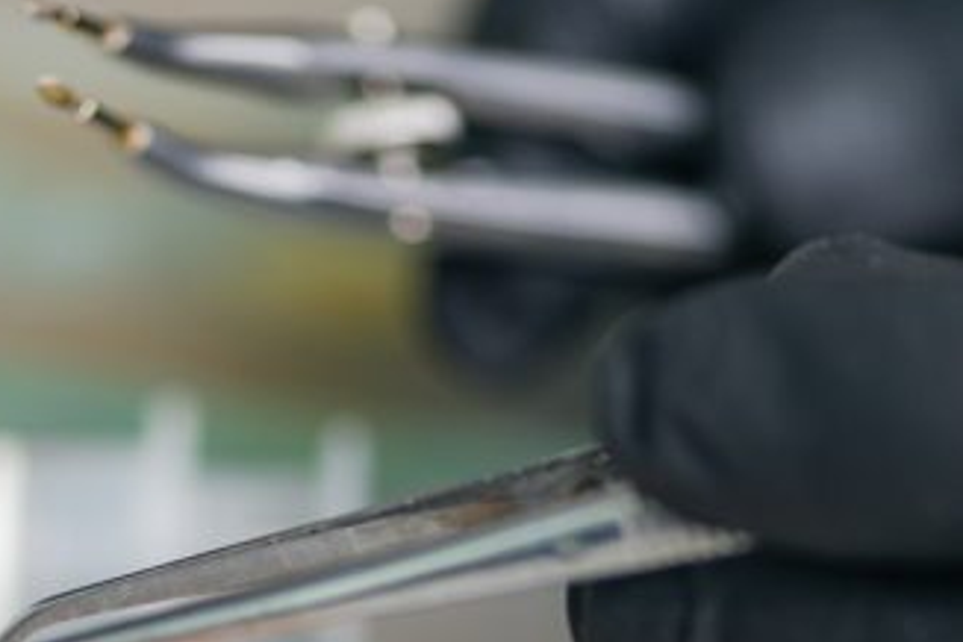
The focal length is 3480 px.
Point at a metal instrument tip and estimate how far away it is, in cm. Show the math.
Location: (95, 116)
Endpoints: (39, 83), (148, 142)
Size in the image = √((148 - 39)² + (142 - 83)²) = 124 px
Actual size ≈ 1.0 cm
Distance = focal length × actual size / size in the image = 3480 × 1.0 / 124 = 28.1 cm
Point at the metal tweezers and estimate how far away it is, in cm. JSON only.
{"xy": [348, 572], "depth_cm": 22.1}
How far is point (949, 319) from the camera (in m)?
0.215
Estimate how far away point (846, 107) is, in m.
0.351
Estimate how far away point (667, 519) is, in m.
0.219
